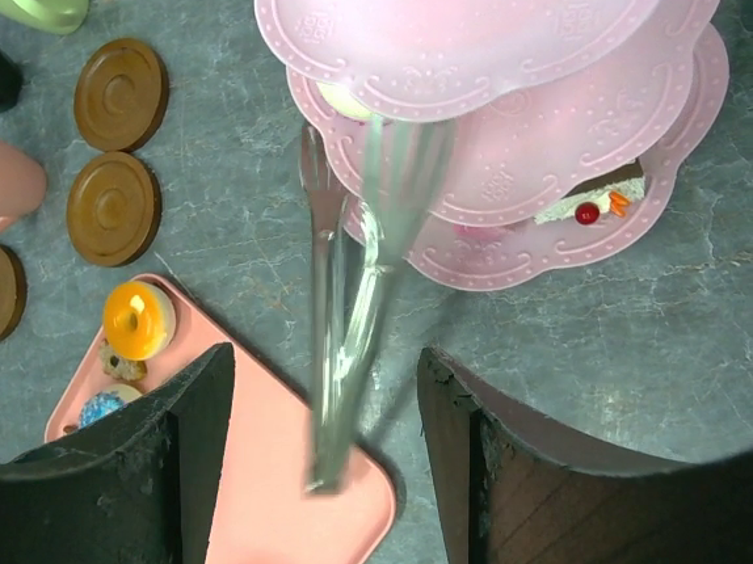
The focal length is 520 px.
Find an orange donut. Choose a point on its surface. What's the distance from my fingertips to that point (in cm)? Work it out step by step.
Where the fingertips would meet: at (323, 357), depth ≈ 14.9 cm
Orange donut: at (139, 315), depth ≈ 43.1 cm
Ahead = object depth - fingertip depth = 43.1 - 14.9 = 28.2 cm
Right of the fingertips ≈ -15.9 cm
Down from the fingertips ≈ -0.2 cm
Total distance = √(ahead² + right² + down²) = √(28.2² + (-15.9)² + (-0.2)²) = 32.4 cm
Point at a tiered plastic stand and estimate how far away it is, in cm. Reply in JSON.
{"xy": [567, 49], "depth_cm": 15.6}
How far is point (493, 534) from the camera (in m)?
0.084
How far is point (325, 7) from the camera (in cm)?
18.1
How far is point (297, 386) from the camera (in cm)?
41.2
